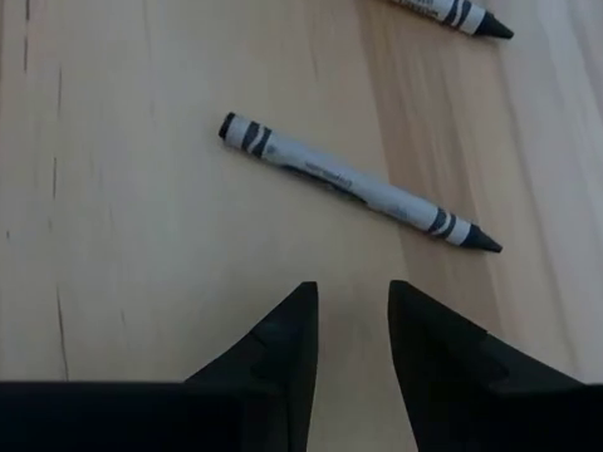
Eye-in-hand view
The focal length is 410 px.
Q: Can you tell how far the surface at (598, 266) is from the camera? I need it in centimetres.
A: About 13.2 centimetres.
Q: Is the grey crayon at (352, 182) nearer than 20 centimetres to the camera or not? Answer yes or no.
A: Yes.
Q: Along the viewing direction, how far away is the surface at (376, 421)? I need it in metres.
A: About 0.110 metres.
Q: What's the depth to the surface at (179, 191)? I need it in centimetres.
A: About 11.4 centimetres.
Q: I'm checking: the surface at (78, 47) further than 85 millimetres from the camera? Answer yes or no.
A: Yes.
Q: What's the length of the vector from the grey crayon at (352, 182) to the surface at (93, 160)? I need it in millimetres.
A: About 72 millimetres.
